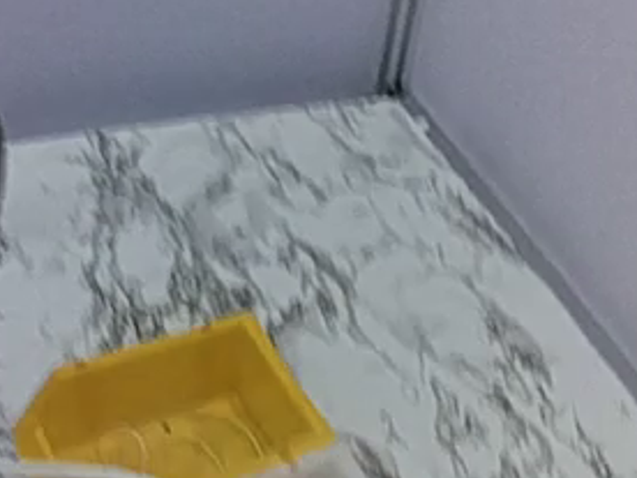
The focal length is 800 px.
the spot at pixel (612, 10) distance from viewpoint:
0.626 meters
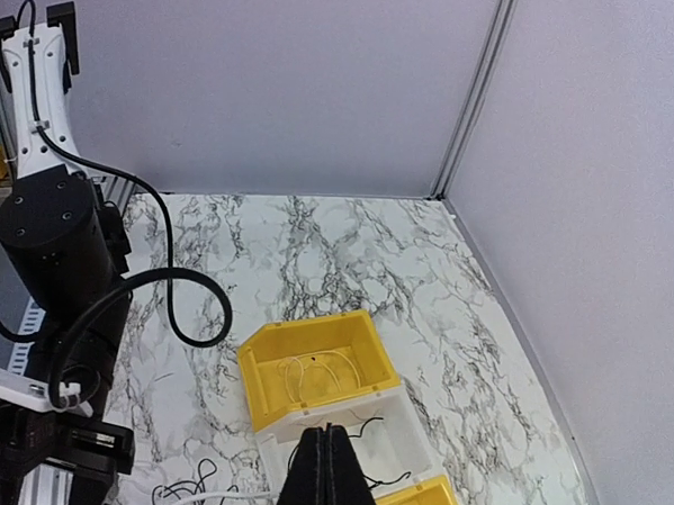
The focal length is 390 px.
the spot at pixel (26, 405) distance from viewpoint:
0.100 meters
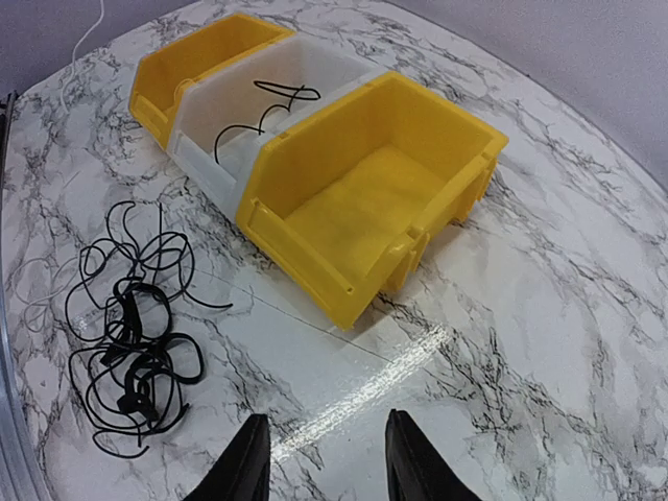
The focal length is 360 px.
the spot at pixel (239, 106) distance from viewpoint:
0.334 meters
